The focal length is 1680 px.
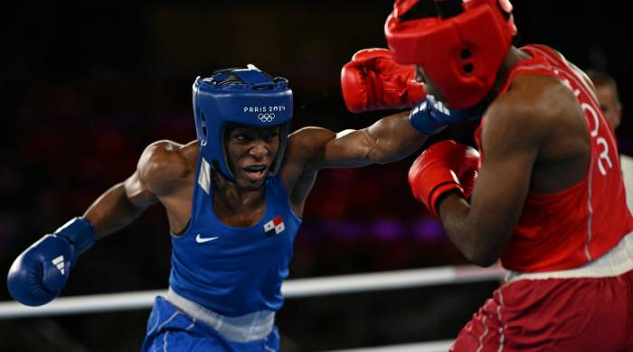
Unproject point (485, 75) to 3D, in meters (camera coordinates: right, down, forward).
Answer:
(0.34, -0.20, 3.41)

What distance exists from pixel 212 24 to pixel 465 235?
35.9ft

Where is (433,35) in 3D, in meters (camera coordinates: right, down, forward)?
(0.23, -0.28, 3.34)

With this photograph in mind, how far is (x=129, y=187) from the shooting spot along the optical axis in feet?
17.0

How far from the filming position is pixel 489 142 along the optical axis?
326 centimetres

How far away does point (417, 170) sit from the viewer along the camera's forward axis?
386cm

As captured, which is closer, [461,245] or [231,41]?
[461,245]

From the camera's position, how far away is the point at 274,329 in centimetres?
522

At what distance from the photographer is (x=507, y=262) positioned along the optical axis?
367cm

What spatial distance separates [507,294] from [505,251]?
10cm

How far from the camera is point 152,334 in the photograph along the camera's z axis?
488 cm

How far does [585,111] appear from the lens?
341cm

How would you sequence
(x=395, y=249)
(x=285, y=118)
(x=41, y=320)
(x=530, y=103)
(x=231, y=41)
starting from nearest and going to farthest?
(x=530, y=103) < (x=285, y=118) < (x=41, y=320) < (x=395, y=249) < (x=231, y=41)

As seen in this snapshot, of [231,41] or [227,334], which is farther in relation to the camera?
[231,41]

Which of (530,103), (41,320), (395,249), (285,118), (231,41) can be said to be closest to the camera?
(530,103)

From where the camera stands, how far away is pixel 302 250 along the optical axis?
11156mm

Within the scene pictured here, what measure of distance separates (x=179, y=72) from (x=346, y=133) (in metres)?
8.51

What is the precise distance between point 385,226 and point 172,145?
6.39 meters

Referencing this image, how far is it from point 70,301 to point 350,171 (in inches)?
227

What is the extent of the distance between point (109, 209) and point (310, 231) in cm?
616

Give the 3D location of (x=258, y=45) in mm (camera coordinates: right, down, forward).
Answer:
(-494, -1107, 14219)

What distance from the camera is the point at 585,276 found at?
137 inches

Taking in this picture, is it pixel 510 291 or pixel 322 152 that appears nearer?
pixel 510 291
